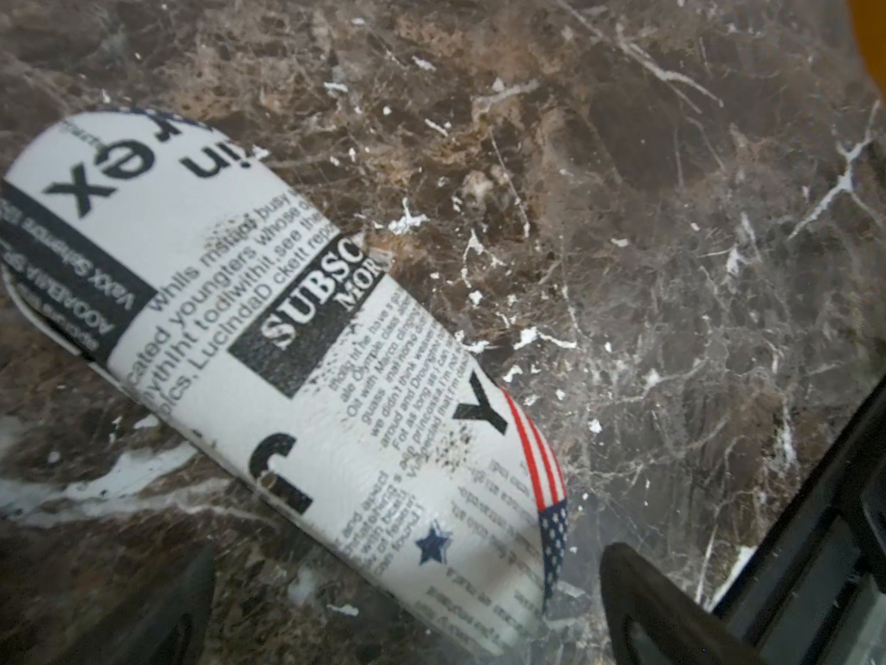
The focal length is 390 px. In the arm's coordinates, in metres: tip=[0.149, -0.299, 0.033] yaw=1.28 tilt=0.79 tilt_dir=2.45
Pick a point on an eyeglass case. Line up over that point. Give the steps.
Eyeglass case: at (274, 361)
Spot straight below the gripper: (404, 565)
Offset right in the image: about -0.035 m
Offset up in the image: about 0.043 m
Image right, in the arm's axes = (cos(yaw), sin(yaw)) = (cos(1.28), sin(1.28)) = (0.287, 0.958)
Image up, in the arm's axes = (-sin(yaw), cos(yaw)) = (-0.958, 0.287)
Move = offset right * image right + offset up * image up = -0.035 * (0.287, 0.958) + 0.043 * (-0.958, 0.287) = (-0.051, -0.021) m
Target = tip + move = (0.149, -0.299) + (-0.051, -0.021) = (0.098, -0.320) m
Length of the move = sqrt((-0.051)^2 + (-0.021)^2) = 0.055 m
Lined up before moving (within 0.02 m)? 0.055 >= 0.02, so no
